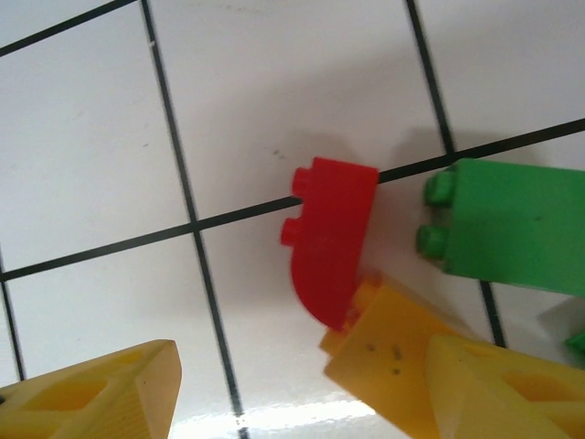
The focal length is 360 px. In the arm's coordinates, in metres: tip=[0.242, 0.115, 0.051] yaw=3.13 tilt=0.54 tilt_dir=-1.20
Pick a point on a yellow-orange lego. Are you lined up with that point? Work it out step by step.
Yellow-orange lego: pixel (388, 352)
Where the gripper would land: (324, 319)
Gap right in the image ≈ 0.022 m
Gap up in the image ≈ -0.001 m
Image right, in the arm's axes = (cos(yaw), sin(yaw)) = (cos(3.13), sin(3.13)) = (-1.000, 0.012)
Image up, in the arm's axes = (-sin(yaw), cos(yaw)) = (-0.012, -1.000)
Move = gap right × image right + gap up × image up = 0.022 × (-1.000, 0.012) + (-0.001) × (-0.012, -1.000) = (-0.022, 0.001) m
Target = tip + move = (0.242, 0.115) + (-0.022, 0.001) = (0.220, 0.116) m
Distance to move = √((-0.022)² + 0.001²) = 0.022 m
Lined up (within 0.02 m)? 0.022 ≥ 0.02, so no
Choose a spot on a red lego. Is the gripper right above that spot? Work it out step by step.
Red lego: pixel (329, 239)
Where the gripper would land: (324, 319)
Gap right in the image ≈ 0.007 m
Gap up in the image ≈ 0.030 m
Image right, in the arm's axes = (cos(yaw), sin(yaw)) = (cos(3.13), sin(3.13)) = (-1.000, 0.012)
Image up, in the arm's axes = (-sin(yaw), cos(yaw)) = (-0.012, -1.000)
Move = gap right × image right + gap up × image up = 0.007 × (-1.000, 0.012) + 0.030 × (-0.012, -1.000) = (-0.007, -0.030) m
Target = tip + move = (0.242, 0.115) + (-0.007, -0.030) = (0.235, 0.085) m
Distance to move = √((-0.007)² + (-0.030)²) = 0.031 m
Lined up (within 0.02 m)? 0.031 ≥ 0.02, so no
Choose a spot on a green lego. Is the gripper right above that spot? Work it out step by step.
Green lego: pixel (508, 223)
Where the gripper would land: (324, 319)
Gap right in the image ≈ 0.054 m
Gap up in the image ≈ 0.033 m
Image right, in the arm's axes = (cos(yaw), sin(yaw)) = (cos(3.13), sin(3.13)) = (-1.000, 0.012)
Image up, in the arm's axes = (-sin(yaw), cos(yaw)) = (-0.012, -1.000)
Move = gap right × image right + gap up × image up = 0.054 × (-1.000, 0.012) + 0.033 × (-0.012, -1.000) = (-0.054, -0.032) m
Target = tip + move = (0.242, 0.115) + (-0.054, -0.032) = (0.188, 0.083) m
Distance to move = √((-0.054)² + (-0.032)²) = 0.063 m
Lined up (within 0.02 m)? 0.063 ≥ 0.02, so no
